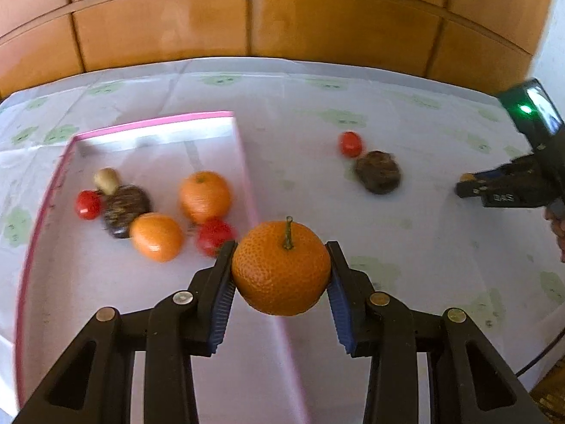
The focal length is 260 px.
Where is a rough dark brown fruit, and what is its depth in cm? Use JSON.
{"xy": [376, 170], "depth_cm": 23.9}
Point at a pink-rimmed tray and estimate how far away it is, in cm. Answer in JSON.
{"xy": [77, 271], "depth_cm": 15.5}
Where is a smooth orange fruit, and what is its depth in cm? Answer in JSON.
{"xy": [280, 263], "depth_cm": 8.6}
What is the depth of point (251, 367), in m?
0.130
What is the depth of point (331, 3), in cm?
39.5
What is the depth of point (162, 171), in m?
0.236
